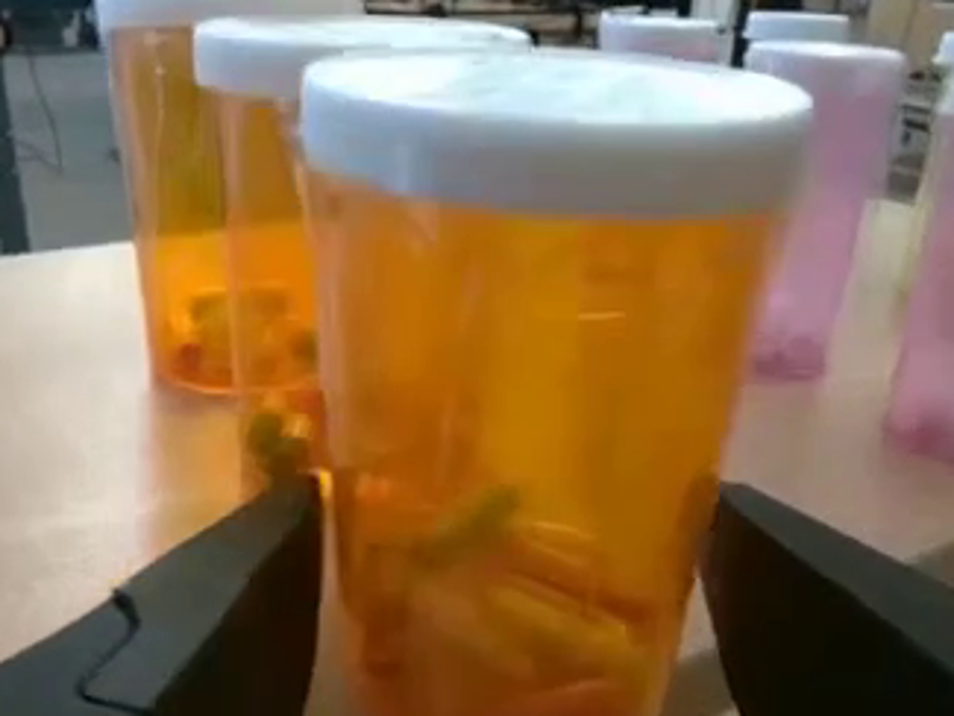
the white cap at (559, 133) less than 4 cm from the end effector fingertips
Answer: No.
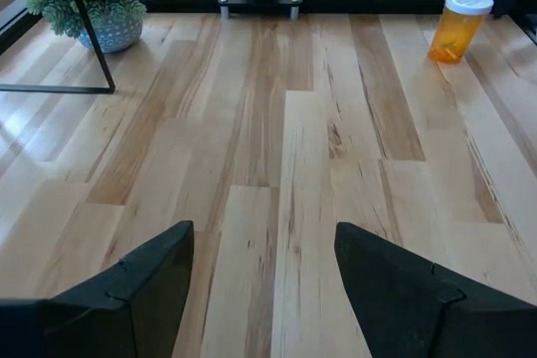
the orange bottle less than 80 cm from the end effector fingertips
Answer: Yes.
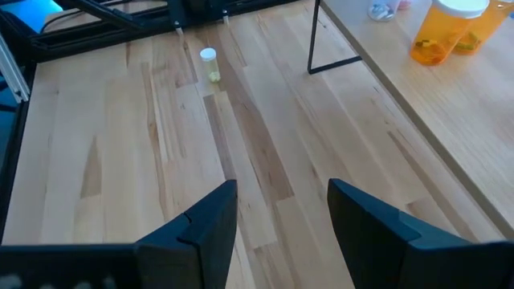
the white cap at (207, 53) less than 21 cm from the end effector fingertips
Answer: No.
